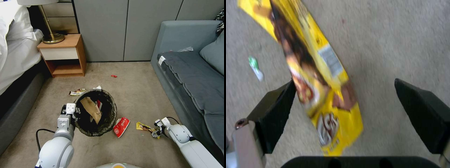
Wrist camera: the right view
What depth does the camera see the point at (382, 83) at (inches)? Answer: 6.6 inches
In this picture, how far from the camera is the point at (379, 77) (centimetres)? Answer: 16.8 centimetres
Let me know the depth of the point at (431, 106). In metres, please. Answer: 0.076 metres
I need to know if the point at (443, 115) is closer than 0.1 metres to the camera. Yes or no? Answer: yes
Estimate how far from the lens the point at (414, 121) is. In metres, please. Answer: 0.092 metres
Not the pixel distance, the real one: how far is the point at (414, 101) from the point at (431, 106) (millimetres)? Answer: 15 millimetres
